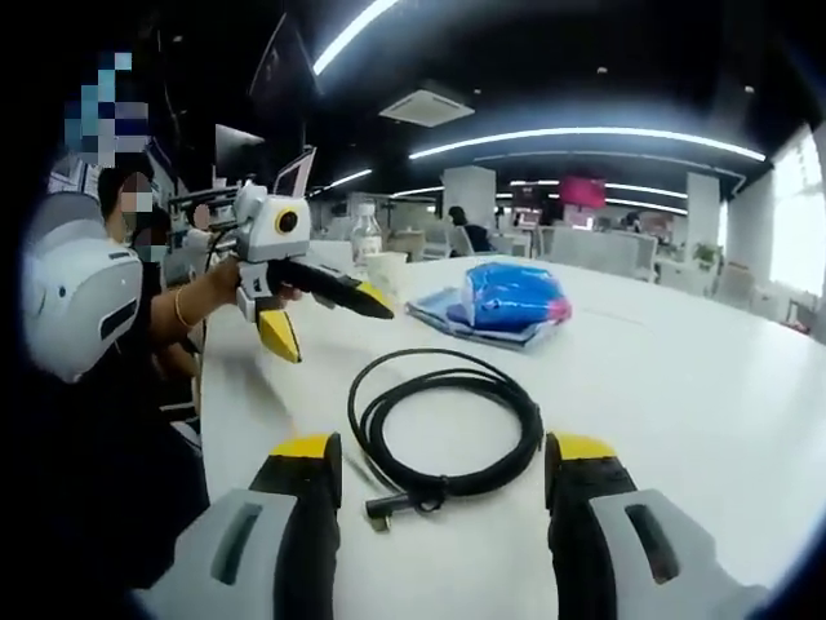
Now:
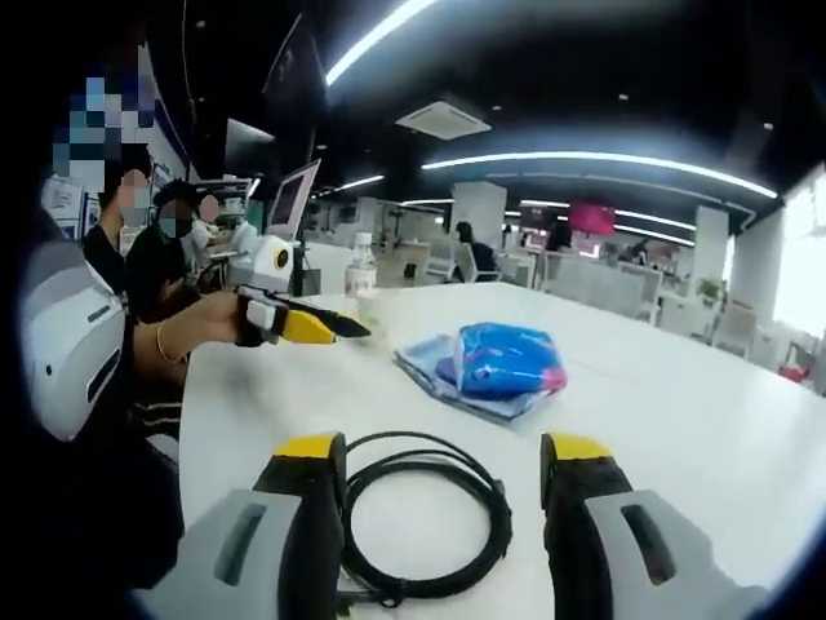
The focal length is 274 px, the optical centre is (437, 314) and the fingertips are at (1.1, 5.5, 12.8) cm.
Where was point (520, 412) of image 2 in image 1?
[531, 335]
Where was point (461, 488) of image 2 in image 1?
[487, 398]
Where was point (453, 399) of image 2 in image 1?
[467, 333]
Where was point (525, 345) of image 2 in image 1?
[528, 280]
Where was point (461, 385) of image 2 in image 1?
[473, 320]
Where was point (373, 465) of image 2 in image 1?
[398, 387]
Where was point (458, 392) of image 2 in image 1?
[471, 327]
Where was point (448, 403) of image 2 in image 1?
[462, 338]
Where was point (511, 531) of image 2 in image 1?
[542, 427]
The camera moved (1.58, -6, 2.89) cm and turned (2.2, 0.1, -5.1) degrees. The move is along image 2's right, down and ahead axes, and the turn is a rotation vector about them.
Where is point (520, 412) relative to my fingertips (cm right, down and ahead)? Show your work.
Match in image 1: (531, 335)
Lens distortion: too large to triangulate
Depth: about 27.2 cm
Right of the camera: about 9.0 cm
Down from the camera: about 10.5 cm
Offset = (right, down, depth) - fingertips = (9.0, 10.5, 27.2) - (1.1, 5.5, 12.8) = (7.9, 5.0, 14.4) cm
Would closing now pinch that exact spot? no
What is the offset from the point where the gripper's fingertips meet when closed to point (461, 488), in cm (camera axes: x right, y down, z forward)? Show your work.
Match in image 1: (487, 398)
Lens distortion: too large to triangulate
Depth: about 19.4 cm
Right of the camera: about 2.0 cm
Down from the camera: about 14.5 cm
Offset = (right, down, depth) - fingertips = (2.0, 14.5, 19.4) - (1.1, 5.5, 12.8) = (0.9, 9.0, 6.6) cm
Would closing now pinch that exact spot? no
